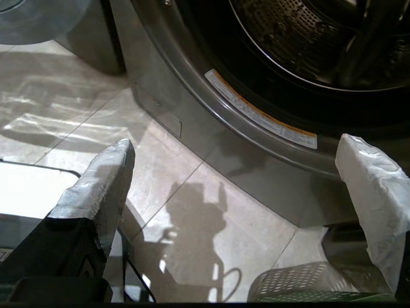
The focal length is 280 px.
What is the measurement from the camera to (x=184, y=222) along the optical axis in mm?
771

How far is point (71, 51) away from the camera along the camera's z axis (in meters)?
0.887

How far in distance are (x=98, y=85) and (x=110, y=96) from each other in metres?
0.054

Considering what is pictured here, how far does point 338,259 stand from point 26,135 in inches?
37.06

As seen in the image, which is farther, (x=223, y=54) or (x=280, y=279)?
(x=280, y=279)

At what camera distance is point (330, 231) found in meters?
0.778

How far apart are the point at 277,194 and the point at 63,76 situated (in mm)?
734

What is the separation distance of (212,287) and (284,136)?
0.455 meters

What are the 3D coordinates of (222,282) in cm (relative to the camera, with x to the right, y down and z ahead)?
(4.8, 34.2, 73.3)

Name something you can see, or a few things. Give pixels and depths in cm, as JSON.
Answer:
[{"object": "laundry basket", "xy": [302, 282], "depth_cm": 75.0}]

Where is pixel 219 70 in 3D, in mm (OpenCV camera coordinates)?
(27, -152, 503)

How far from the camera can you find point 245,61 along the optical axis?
1.673 feet

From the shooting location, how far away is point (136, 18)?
49.0 cm

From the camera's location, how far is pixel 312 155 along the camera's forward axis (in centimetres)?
49.6

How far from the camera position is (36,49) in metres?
0.890

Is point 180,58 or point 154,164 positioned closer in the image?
point 180,58

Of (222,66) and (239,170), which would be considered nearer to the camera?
(222,66)

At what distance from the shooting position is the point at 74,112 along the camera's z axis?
0.837m
